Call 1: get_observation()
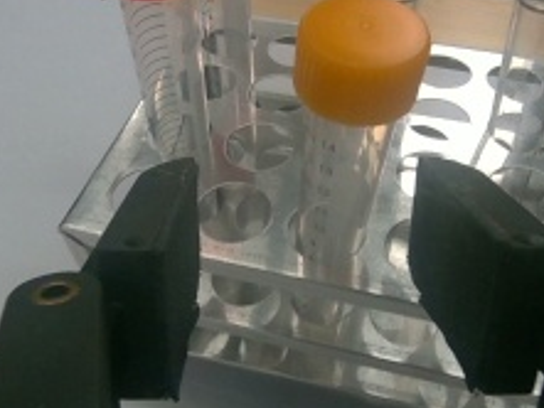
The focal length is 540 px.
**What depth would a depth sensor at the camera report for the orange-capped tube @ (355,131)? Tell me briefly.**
Close to 8.8 centimetres.

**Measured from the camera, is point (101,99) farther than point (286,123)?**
yes

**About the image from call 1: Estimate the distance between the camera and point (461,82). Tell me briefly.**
Somewhere near 16.4 centimetres.

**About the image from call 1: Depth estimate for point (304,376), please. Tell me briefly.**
16.5 centimetres.

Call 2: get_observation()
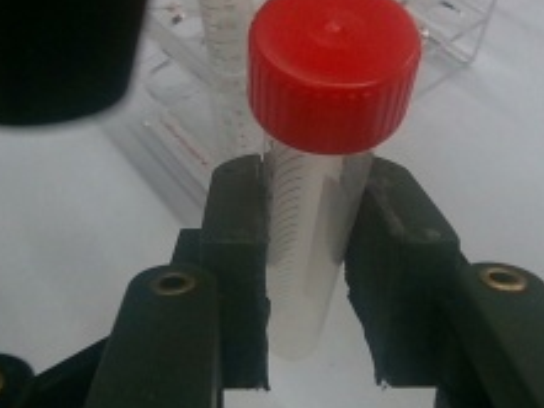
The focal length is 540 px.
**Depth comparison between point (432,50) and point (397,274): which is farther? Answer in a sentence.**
The more distant is point (432,50).

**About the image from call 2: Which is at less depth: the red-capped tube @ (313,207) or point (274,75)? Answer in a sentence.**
I'd say point (274,75).

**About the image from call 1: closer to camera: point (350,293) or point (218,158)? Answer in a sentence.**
Point (350,293) is nearer the lens.

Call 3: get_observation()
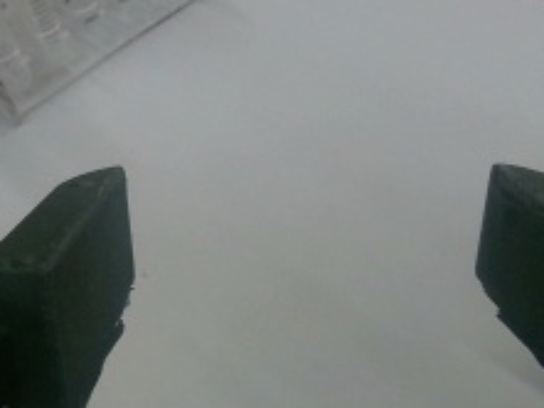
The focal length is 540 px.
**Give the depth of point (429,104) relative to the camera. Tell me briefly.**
About 27.3 centimetres.

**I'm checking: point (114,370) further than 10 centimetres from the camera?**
yes

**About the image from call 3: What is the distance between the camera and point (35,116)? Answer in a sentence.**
The depth is 27.2 centimetres.

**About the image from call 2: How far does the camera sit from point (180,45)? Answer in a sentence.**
Its depth is about 18.5 centimetres.

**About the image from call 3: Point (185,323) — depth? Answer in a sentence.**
That's 20.4 centimetres.

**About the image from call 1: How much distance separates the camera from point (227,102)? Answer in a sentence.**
That's 15.6 centimetres.

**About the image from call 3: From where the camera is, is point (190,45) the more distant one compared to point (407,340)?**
yes

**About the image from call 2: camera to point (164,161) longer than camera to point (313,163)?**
yes

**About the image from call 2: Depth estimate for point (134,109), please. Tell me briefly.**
26.6 centimetres.

